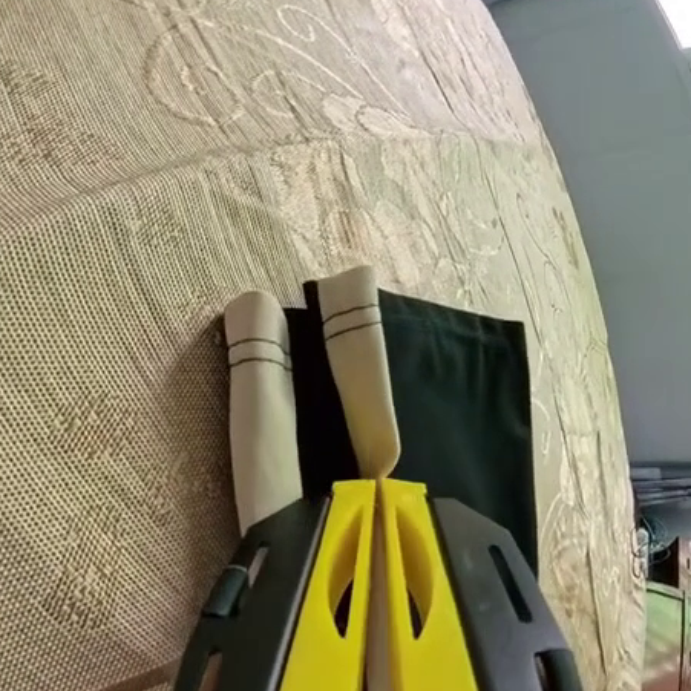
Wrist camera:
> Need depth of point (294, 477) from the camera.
0.165 m
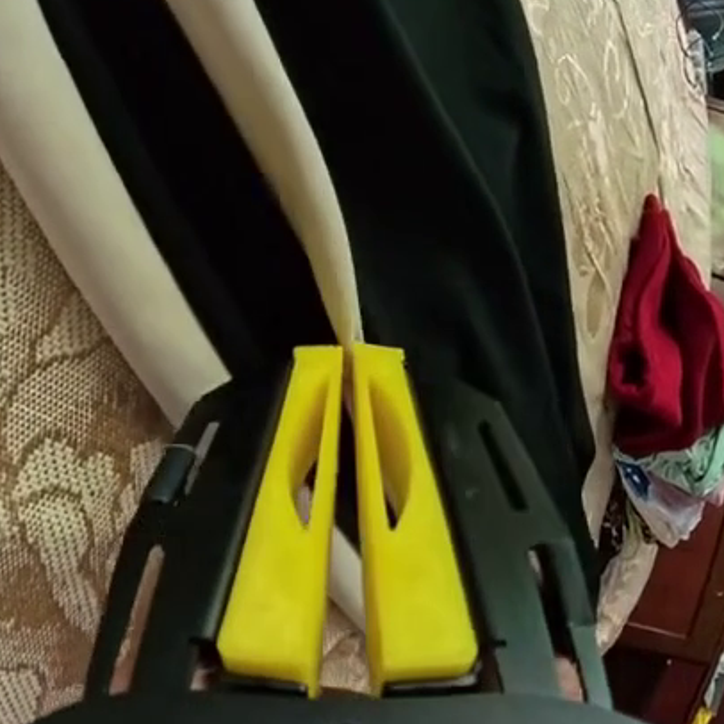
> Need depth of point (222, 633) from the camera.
0.063 m
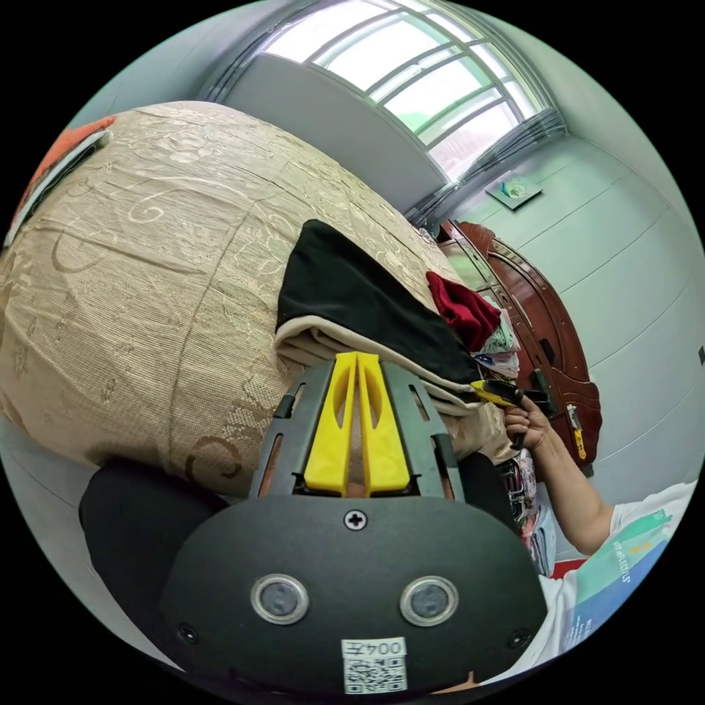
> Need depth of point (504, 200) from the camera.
1.464 m
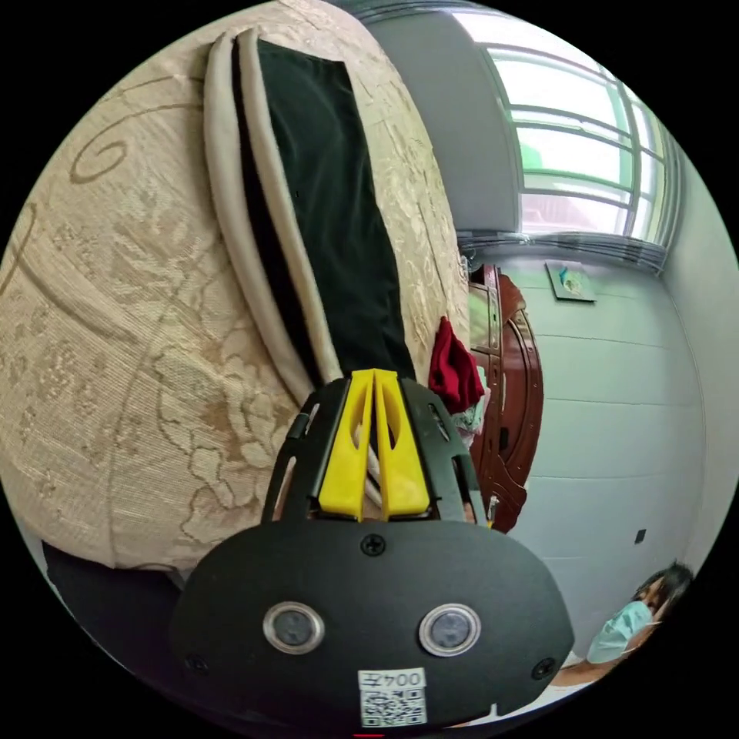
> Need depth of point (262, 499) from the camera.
0.174 m
